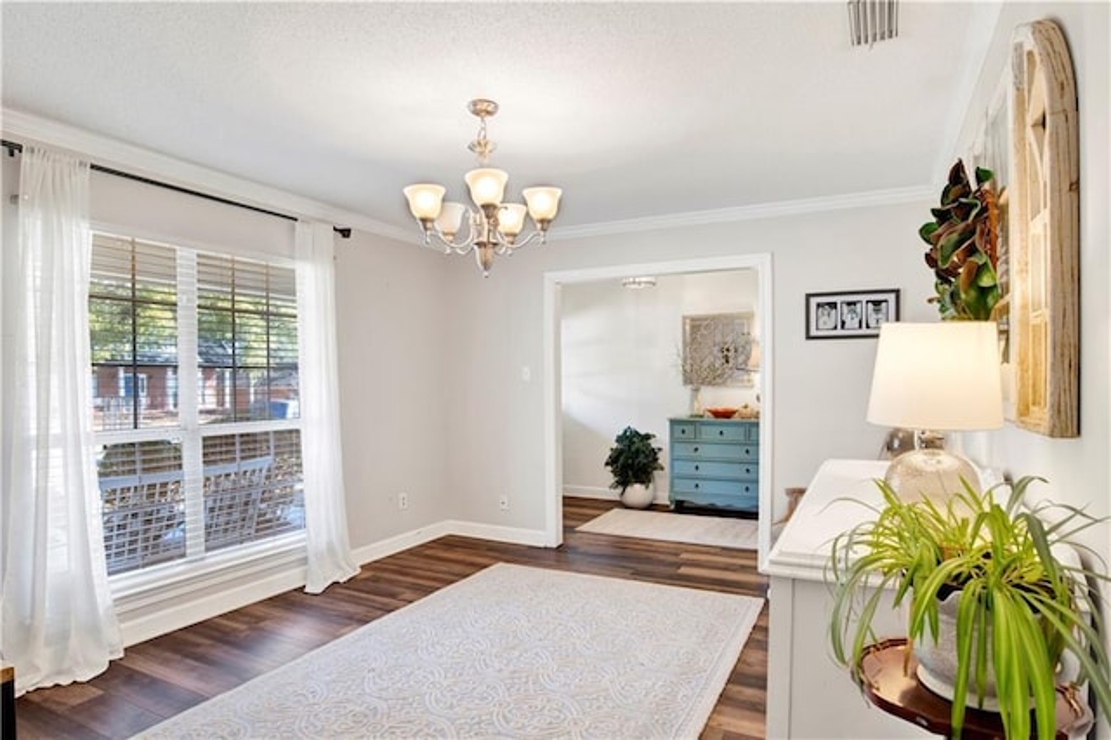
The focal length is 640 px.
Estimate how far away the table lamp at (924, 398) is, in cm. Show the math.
Edge pixels: (939, 321), (939, 505)
Physical size ≈ 39.5 cm
Apparent size = 505 − 321 = 184 px
Distance from the camera = focal length × physical size ÷ apparent size = 640 × 39.5 ÷ 184 = 137.4 cm
